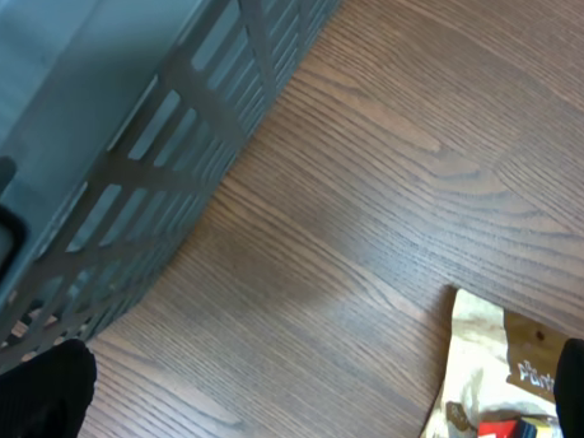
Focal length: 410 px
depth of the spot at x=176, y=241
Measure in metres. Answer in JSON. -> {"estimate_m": 0.308}
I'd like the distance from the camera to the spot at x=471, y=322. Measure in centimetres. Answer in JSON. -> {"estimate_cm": 31.9}
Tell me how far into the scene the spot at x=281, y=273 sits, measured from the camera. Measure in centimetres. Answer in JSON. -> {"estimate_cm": 34.5}
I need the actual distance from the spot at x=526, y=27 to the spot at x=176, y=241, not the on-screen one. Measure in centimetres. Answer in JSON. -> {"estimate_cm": 33.6}
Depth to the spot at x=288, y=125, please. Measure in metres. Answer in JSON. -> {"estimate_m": 0.345}
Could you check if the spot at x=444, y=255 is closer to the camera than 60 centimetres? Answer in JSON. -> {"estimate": true}
